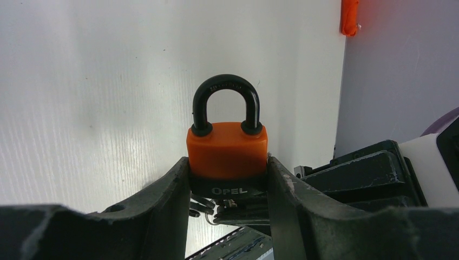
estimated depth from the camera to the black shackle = 10.1cm
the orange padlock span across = 4.0cm
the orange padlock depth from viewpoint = 11.5cm
